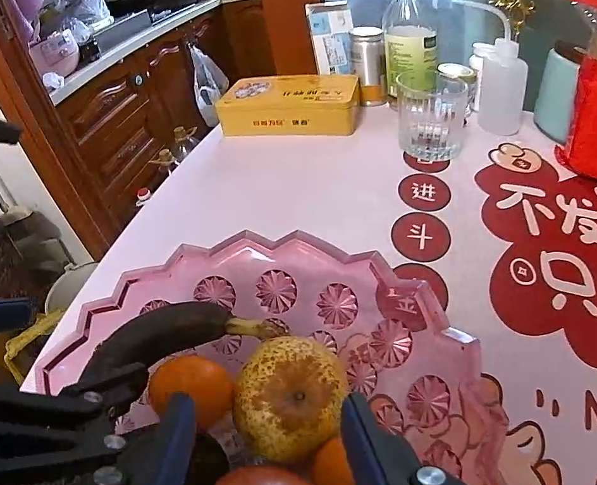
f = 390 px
1. what is distance of the spot at pixel [568, 369] to the camera
I need it in centimetres.
The camera is 23.0 cm from the spot at pixel [568, 369].
2. How far back from the lens is the spot at pixel [582, 272], in centimetres?
It's roughly 29.1 cm from the lens.
3. Which sits closer to the camera, the spot at pixel [16, 222] or the spot at pixel [331, 373], in this frame?
The spot at pixel [331, 373] is nearer the lens.
4. Relative to the camera, is the spot at pixel [72, 233] nearer than the spot at pixel [244, 282]? (Y/N)
N.
5. Looking at this photo, what's the depth of the spot at pixel [102, 175], in centimetres?
That's 120.9 cm.
